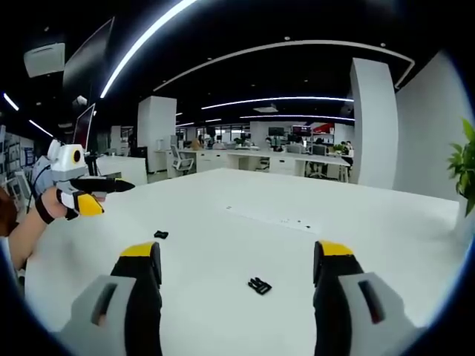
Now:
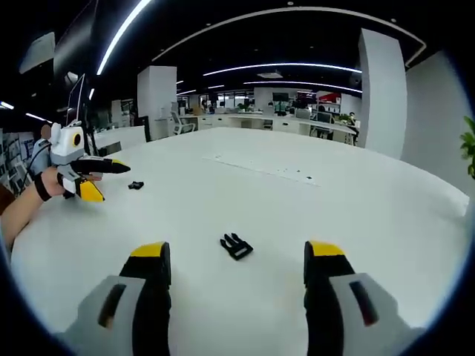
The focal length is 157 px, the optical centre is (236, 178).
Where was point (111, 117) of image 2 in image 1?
[110, 142]
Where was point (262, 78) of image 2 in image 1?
[258, 113]
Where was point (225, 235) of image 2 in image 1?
[251, 279]
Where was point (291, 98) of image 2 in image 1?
[286, 131]
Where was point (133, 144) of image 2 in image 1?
[133, 175]
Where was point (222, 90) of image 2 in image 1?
[219, 123]
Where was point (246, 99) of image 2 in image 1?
[242, 133]
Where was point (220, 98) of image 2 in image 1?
[216, 131]
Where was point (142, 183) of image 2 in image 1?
[166, 233]
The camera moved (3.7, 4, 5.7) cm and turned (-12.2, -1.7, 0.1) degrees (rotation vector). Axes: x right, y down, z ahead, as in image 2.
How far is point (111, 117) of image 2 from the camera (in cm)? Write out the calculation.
Same point in image 1: (110, 142)
Lens distortion: too large to triangulate
Depth ≈ 373.9 cm
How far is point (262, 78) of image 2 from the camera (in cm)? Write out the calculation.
Same point in image 1: (258, 113)
Lens distortion: too large to triangulate
Depth ≈ 470.6 cm
